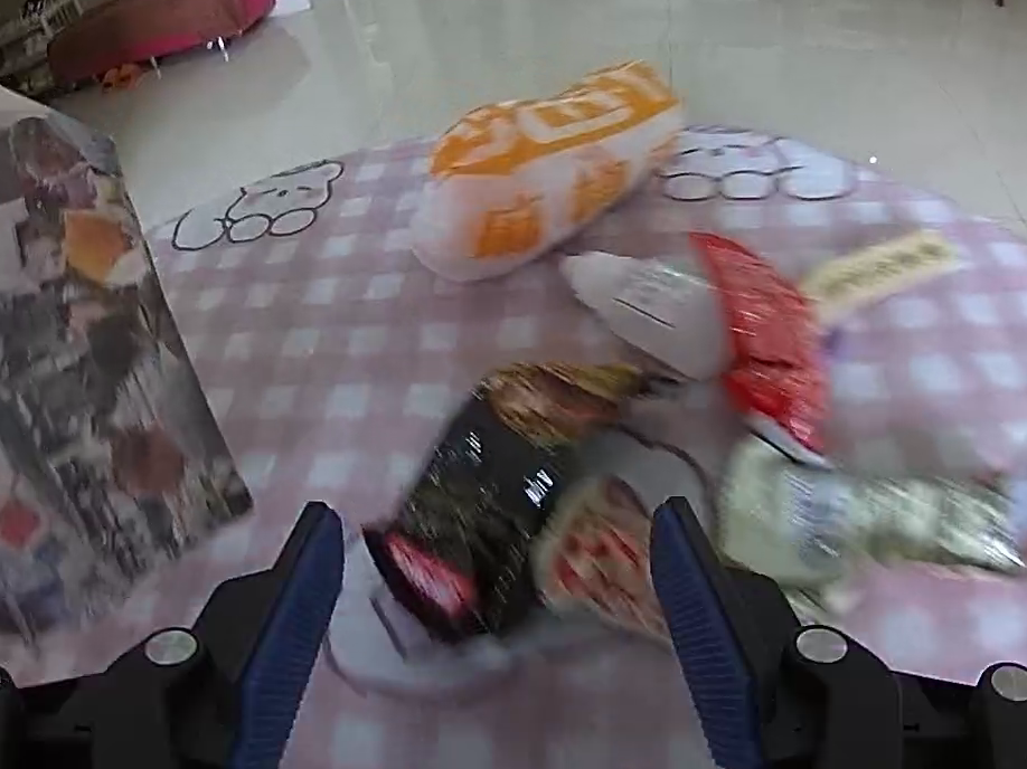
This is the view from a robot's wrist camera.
**How wide is the orange-and-white plastic bag where the fingers would close on it (centimetres)? Tell me briefly.**
I'd put it at 4.3 cm.

**Seen from the camera, which is farther off, the orange-and-white plastic bag or the small red packet seen at [774, 379]? Tell me briefly.**
The orange-and-white plastic bag is deeper.

